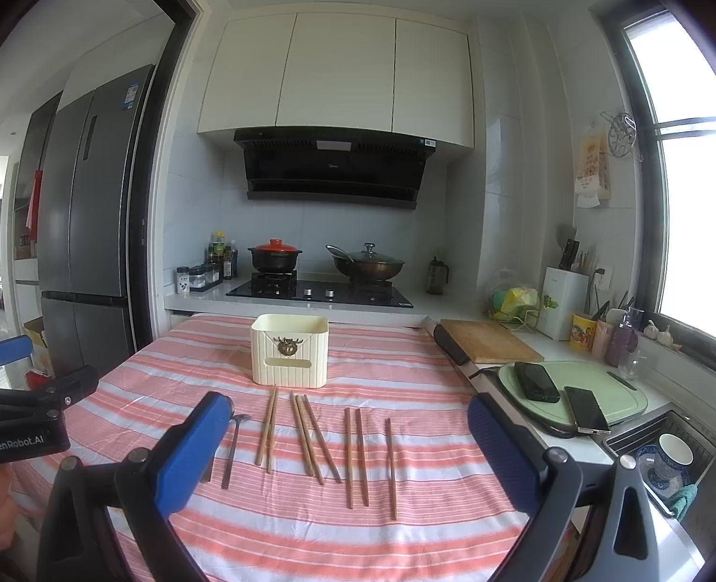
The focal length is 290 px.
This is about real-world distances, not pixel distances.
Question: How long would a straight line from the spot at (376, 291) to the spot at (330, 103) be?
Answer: 86.7 cm.

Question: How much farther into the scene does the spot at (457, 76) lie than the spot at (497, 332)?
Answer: 22.7 cm.

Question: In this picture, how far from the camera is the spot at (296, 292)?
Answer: 121.0 cm.

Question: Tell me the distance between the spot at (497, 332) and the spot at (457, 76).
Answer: 119.5 cm.

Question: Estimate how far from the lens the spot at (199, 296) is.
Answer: 103.2 cm.

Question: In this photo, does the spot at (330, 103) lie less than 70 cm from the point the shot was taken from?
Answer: No.

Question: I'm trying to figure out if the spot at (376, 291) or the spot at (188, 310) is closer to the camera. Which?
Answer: The spot at (188, 310).

